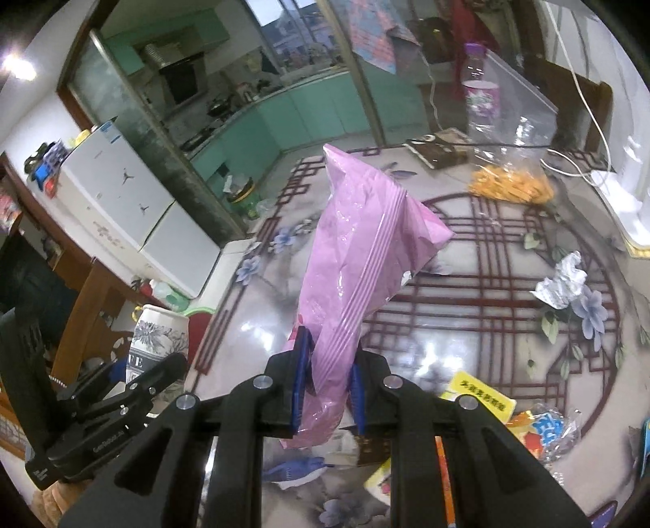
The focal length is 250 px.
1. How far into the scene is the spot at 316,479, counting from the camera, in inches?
Roughly 8.4 inches from the viewpoint.
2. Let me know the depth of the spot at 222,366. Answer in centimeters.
It's about 35.8 centimeters away.
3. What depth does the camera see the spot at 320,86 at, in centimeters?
The spot at 320,86 sits about 191.8 centimeters away.
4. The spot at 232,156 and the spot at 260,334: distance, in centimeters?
Estimated: 216.0 centimeters.
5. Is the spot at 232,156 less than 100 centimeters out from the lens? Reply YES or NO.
NO
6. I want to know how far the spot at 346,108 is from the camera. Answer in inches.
The spot at 346,108 sits about 81.8 inches away.
